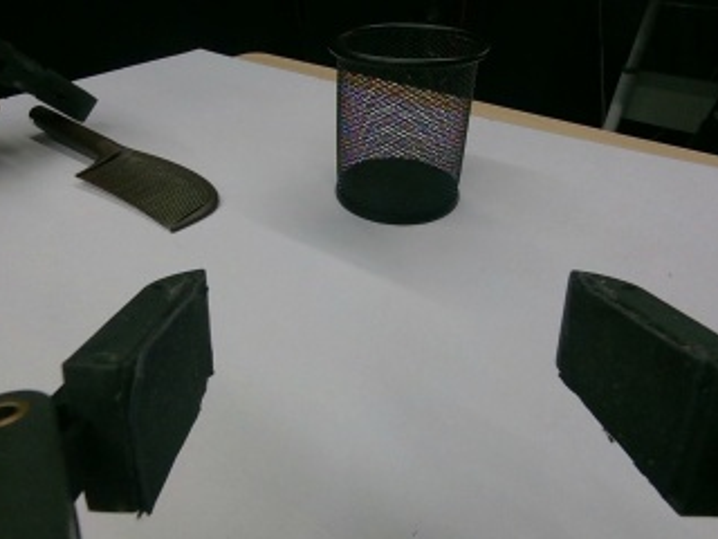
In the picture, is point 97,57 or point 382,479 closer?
point 382,479

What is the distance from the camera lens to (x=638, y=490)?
173mm

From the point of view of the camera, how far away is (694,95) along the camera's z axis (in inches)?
56.31

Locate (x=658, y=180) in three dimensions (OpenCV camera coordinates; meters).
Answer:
(0.216, -0.064, 0.358)

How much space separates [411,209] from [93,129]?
11.68 inches

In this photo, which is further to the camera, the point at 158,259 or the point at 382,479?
the point at 158,259

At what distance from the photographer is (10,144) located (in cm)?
38.2

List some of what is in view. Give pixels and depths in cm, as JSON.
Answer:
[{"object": "comb", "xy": [149, 187], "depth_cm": 32.2}]

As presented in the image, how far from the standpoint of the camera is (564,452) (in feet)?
0.604

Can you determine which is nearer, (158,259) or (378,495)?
(378,495)

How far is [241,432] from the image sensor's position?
7.33 inches

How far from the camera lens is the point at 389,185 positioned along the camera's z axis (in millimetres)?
290

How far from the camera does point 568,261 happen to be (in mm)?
279

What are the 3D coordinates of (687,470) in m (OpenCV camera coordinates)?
(0.047, 0.029, 0.071)

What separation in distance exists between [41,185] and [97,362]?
1.117 ft

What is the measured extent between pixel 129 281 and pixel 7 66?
0.651 ft

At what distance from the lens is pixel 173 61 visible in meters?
0.569

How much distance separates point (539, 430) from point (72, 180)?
335mm
